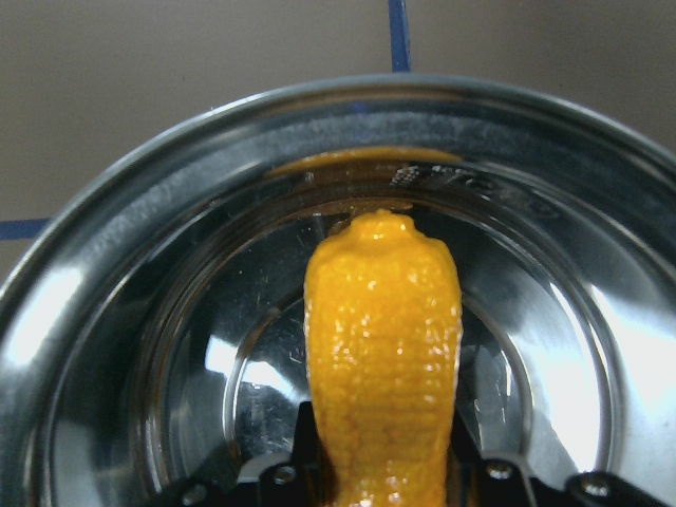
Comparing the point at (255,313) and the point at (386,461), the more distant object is the point at (255,313).
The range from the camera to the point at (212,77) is 25.1 centimeters.
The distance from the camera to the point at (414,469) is 11.9 centimeters.
